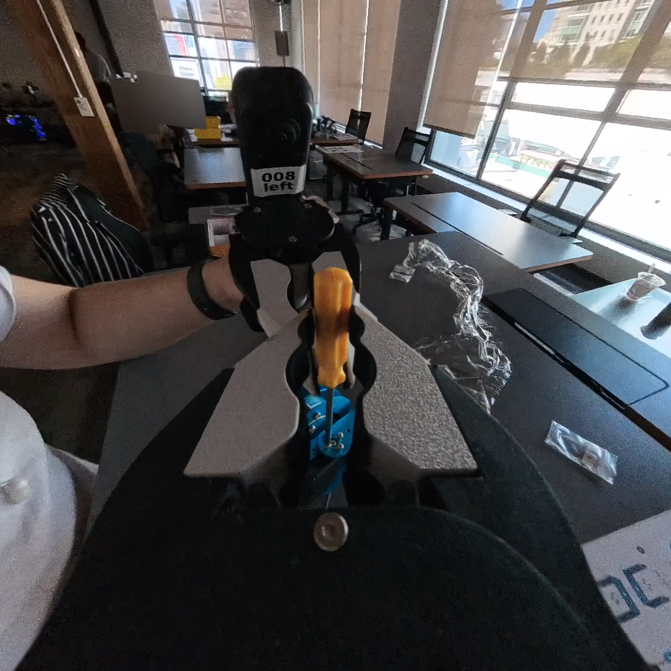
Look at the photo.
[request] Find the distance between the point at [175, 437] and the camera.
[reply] Approximately 0.07 m
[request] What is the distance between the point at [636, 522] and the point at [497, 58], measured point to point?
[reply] Approximately 4.79 m
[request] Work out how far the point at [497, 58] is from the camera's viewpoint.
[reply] Approximately 3.26 m
